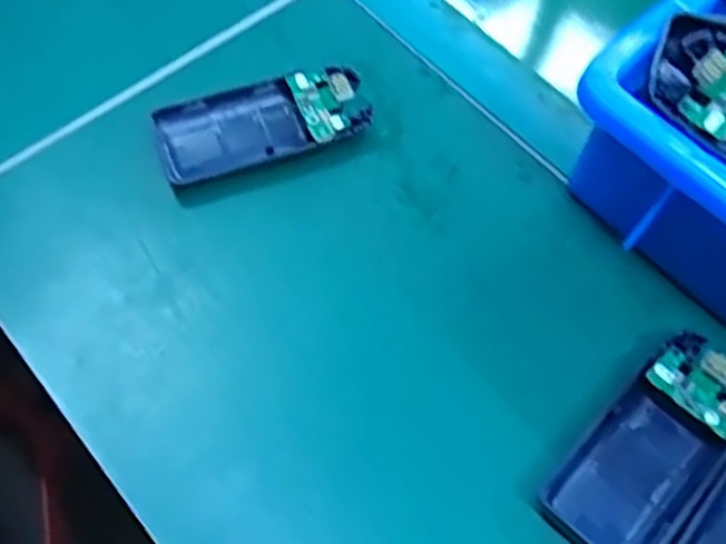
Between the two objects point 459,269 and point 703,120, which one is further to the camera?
point 459,269

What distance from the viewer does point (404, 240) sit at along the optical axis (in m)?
0.39

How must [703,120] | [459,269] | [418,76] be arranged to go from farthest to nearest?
[418,76] > [459,269] > [703,120]

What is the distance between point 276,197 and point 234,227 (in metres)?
0.03

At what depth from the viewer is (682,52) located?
0.34m

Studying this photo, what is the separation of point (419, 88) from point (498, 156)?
0.181ft

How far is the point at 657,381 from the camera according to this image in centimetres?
34.7

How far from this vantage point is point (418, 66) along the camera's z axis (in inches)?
16.91

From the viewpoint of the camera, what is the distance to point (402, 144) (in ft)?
1.34

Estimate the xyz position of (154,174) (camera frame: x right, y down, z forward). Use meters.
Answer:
(-0.099, -0.047, 0.383)

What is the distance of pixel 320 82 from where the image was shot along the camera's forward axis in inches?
15.88

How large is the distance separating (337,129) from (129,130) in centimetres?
10.1

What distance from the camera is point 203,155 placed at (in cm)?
38.9

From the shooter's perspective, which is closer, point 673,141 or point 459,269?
point 673,141

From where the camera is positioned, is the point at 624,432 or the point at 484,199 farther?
the point at 484,199

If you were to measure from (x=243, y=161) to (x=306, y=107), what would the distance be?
0.04 metres

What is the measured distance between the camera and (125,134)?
38.9cm

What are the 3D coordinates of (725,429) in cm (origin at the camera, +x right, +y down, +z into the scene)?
(14.3, 6.2, 34.1)

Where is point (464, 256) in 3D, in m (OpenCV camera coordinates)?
(0.047, -0.007, 0.389)

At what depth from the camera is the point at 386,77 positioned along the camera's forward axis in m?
0.43

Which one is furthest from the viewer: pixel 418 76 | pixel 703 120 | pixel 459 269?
pixel 418 76

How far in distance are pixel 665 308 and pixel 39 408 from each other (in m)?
0.78

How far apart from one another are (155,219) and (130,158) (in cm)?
3.4
